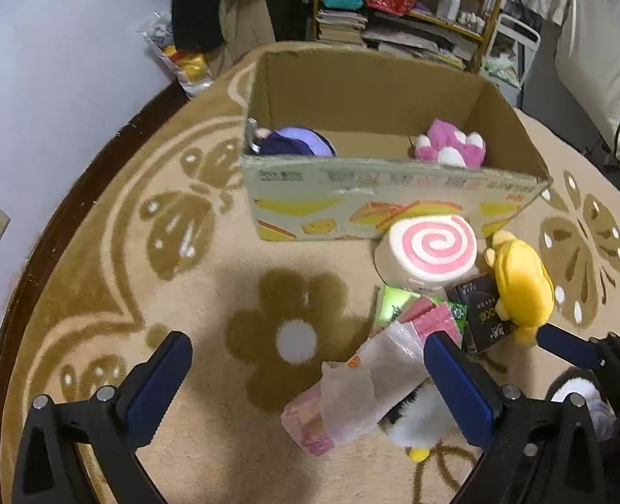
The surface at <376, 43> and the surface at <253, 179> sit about 112 cm from each other.
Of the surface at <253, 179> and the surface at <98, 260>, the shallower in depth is the surface at <253, 179>.
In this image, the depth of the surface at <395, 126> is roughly 29 cm.
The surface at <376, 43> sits 86 cm from the camera.
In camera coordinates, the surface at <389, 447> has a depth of 17 cm.
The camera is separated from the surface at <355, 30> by 81 cm.
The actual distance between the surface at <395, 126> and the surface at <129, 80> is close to 108 cm.
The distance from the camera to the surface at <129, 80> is 75 cm.
